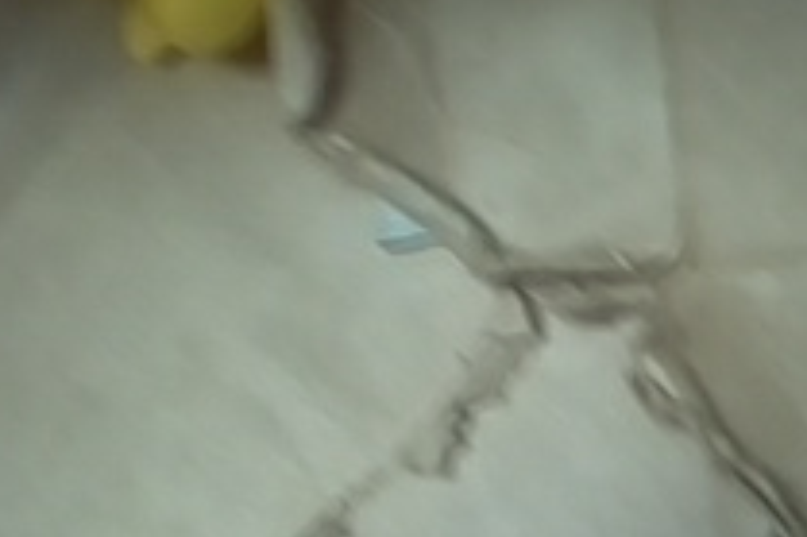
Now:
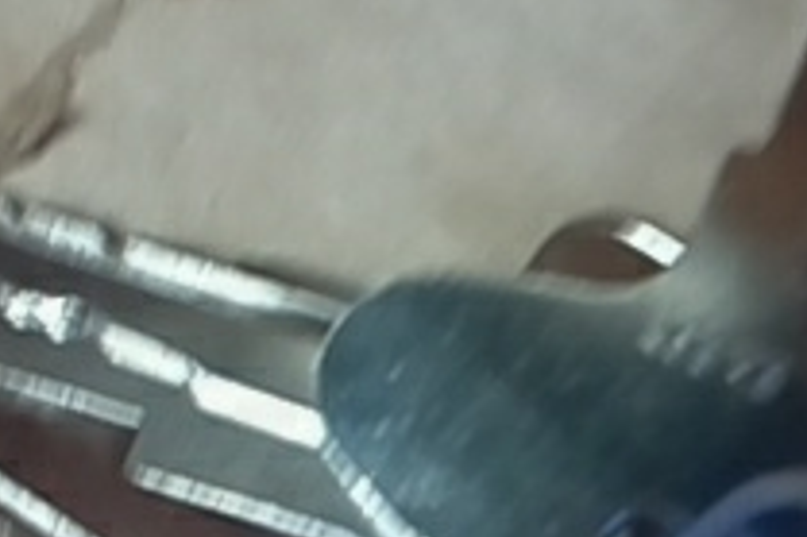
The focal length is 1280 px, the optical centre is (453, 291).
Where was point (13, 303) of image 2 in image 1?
out of view
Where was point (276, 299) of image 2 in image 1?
out of view
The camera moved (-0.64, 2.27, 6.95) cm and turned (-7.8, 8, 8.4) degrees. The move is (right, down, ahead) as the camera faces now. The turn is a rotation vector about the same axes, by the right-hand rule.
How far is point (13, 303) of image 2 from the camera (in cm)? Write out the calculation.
In image 1: out of view, so can't triangulate
Depth ≈ 8.2 cm
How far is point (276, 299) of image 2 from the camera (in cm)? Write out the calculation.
In image 1: out of view, so can't triangulate
Depth ≈ 8.1 cm
